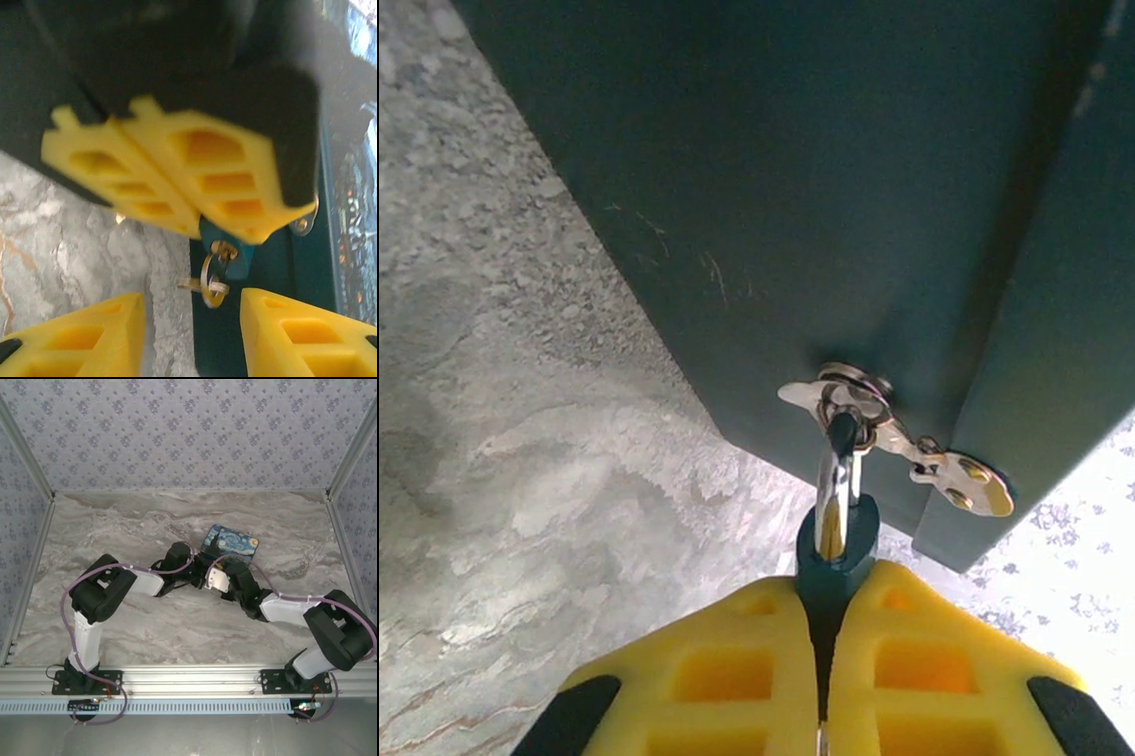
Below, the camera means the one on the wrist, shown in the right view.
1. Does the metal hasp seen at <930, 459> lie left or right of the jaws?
Right
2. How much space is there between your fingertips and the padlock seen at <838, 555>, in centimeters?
~1.6 centimeters
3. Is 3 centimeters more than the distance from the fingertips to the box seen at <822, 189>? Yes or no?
No
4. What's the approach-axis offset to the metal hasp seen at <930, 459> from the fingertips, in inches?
~0.3 inches
